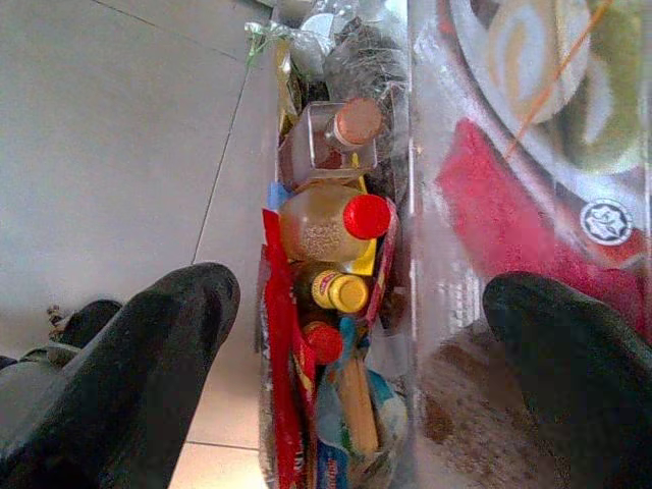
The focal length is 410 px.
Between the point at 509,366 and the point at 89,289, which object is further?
the point at 89,289

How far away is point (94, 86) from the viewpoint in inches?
22.26

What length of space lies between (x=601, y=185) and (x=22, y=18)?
68.8 centimetres

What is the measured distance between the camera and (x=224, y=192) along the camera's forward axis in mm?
634

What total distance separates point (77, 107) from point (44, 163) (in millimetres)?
88

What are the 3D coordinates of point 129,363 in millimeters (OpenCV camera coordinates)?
(-29, 18, 61)

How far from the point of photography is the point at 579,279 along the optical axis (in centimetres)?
10.0

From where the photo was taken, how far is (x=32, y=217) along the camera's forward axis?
537mm

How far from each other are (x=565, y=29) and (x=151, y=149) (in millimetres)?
586

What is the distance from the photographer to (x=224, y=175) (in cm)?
63.4

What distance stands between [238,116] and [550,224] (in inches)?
23.52

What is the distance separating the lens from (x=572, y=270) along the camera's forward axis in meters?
0.10

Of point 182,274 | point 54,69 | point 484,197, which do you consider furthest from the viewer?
point 54,69

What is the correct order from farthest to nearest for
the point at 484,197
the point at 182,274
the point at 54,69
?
1. the point at 54,69
2. the point at 484,197
3. the point at 182,274

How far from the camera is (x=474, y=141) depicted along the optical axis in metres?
0.12

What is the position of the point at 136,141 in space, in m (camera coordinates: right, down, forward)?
(-0.271, -0.141, 0.587)

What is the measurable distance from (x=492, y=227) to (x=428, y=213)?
0.062 feet

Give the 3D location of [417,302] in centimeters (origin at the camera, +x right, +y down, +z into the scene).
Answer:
(2.6, 1.8, 11.9)

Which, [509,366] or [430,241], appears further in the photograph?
[430,241]

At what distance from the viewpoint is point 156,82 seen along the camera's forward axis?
1.951 ft

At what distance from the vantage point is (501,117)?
0.12 metres

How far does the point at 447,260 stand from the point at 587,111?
51 millimetres

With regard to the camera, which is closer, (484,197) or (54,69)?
(484,197)
